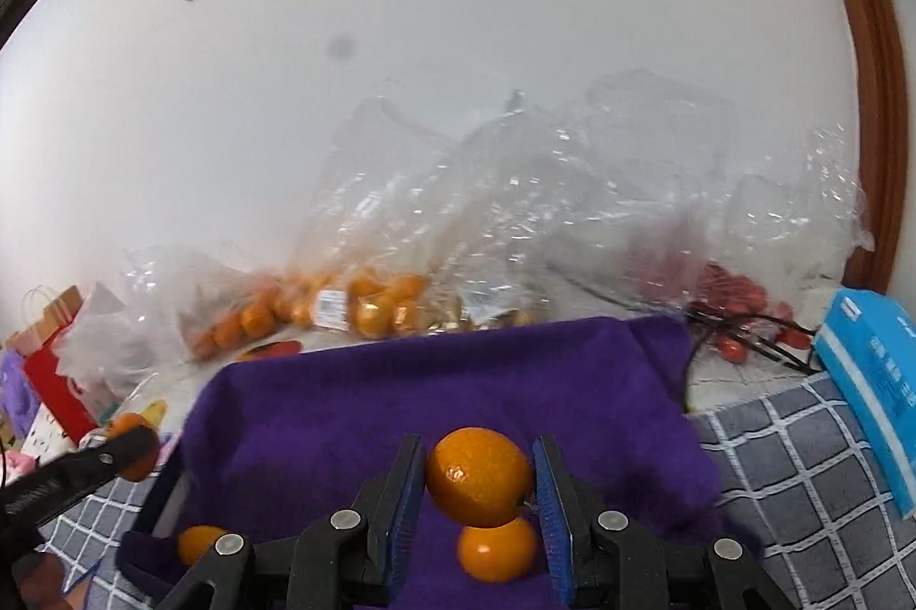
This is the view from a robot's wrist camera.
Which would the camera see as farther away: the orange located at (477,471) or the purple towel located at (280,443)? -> the purple towel
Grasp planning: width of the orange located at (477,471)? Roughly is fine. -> ~3 centimetres
